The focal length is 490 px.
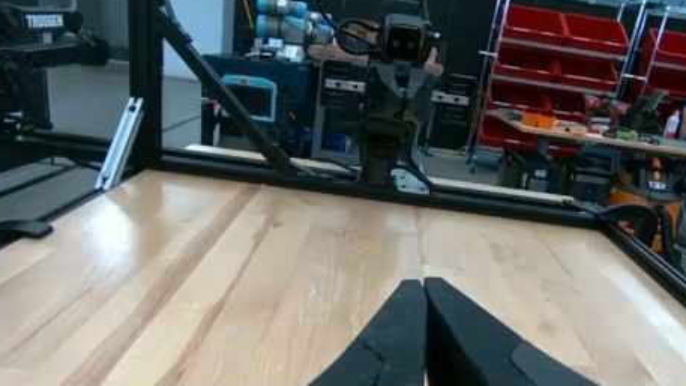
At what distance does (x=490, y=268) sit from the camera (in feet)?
1.847

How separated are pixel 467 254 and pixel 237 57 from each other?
92.66 inches

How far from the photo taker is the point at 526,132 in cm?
321.9

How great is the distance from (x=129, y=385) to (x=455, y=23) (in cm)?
446.5

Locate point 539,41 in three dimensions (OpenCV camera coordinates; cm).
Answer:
(156.7, -120.5, 382.4)

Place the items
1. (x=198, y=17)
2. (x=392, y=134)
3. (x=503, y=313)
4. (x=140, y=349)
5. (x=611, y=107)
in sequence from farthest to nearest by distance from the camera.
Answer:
(x=198, y=17)
(x=611, y=107)
(x=392, y=134)
(x=503, y=313)
(x=140, y=349)

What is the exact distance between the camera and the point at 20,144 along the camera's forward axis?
2.544ft

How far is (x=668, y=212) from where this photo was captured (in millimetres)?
2849

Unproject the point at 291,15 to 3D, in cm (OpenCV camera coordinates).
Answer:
(-27.5, -96.5, 271.8)

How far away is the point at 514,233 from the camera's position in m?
0.683

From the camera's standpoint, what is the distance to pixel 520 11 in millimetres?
3906

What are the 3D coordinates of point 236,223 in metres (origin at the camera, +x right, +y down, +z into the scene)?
(-0.130, 0.038, 0.606)

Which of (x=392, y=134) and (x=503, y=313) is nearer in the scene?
(x=503, y=313)

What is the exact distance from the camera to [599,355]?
0.412 m

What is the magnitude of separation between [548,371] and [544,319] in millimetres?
447

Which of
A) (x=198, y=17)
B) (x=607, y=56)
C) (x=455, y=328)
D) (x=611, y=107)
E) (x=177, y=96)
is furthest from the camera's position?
(x=198, y=17)

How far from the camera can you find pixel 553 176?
2874mm

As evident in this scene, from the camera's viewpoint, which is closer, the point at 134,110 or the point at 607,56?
the point at 134,110

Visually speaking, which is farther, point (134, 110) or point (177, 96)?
point (177, 96)

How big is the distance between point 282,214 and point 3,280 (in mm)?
312

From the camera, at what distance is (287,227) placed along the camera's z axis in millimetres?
614

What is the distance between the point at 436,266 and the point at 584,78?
149.94 inches

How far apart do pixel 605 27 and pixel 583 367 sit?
13.559 feet
